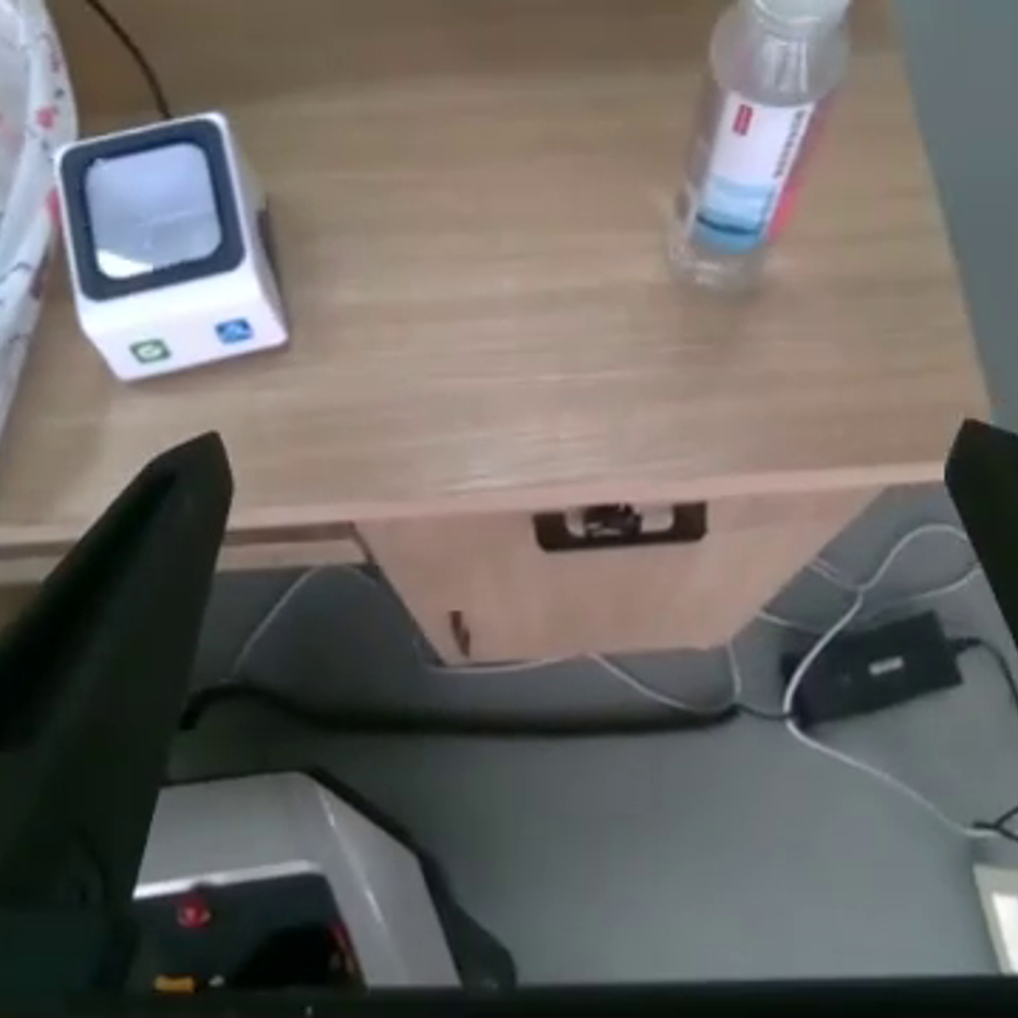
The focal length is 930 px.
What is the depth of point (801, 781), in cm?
113.0
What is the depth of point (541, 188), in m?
0.551
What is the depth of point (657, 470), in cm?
48.8
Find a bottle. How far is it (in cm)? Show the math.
Location: (750, 173)
Edges: (696, 126), (809, 151)
Apparent size = √((809 − 696)² + (151 − 126)²) = 116 px
Real size ≈ 5.0 cm
Depth = focal length × real size ÷ apparent size = 930 × 5.0 ÷ 116 = 40.1 cm
